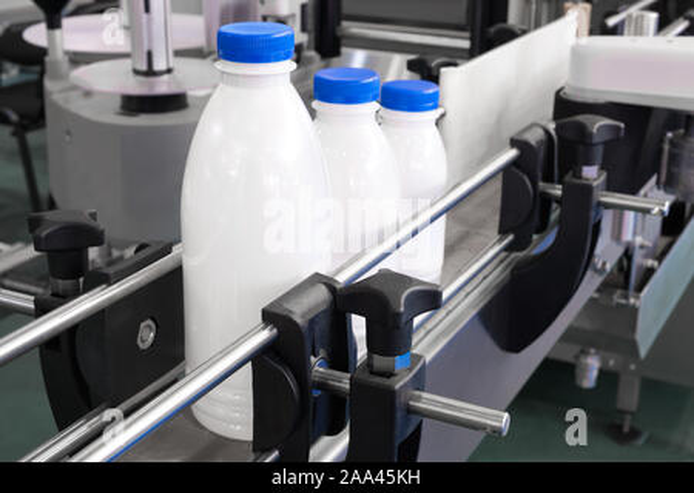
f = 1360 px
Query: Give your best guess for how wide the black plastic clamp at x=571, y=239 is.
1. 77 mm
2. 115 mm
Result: 1
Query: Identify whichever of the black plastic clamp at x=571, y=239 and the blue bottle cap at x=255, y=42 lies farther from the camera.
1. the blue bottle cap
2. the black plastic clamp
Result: 2
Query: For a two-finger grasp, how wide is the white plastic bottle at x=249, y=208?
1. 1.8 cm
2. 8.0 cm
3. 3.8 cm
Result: 2
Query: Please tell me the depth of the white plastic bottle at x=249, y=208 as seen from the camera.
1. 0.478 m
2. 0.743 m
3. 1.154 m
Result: 2
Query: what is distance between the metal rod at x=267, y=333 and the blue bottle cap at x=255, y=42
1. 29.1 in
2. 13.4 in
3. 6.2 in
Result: 3
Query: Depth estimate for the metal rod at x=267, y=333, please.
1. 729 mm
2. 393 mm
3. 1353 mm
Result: 1
